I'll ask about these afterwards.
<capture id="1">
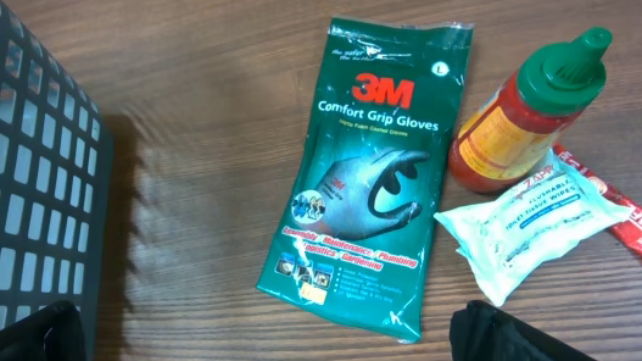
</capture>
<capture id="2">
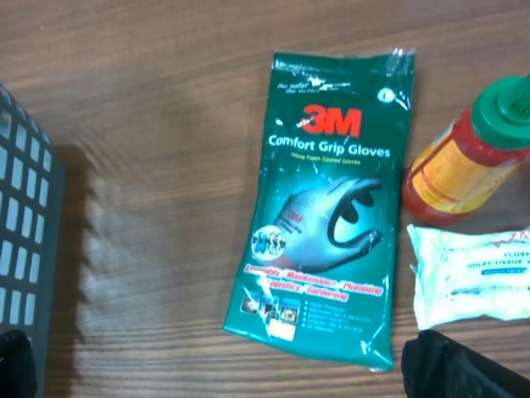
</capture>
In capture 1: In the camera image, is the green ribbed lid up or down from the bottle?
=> Up.
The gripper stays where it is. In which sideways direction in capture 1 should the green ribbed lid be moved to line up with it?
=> Left.
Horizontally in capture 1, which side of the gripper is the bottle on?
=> Right.
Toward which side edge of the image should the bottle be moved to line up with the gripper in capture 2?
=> Left.
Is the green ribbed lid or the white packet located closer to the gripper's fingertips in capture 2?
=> The green ribbed lid.
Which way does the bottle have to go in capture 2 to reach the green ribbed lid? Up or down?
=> Up.
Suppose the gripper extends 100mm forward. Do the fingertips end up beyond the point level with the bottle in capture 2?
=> No.
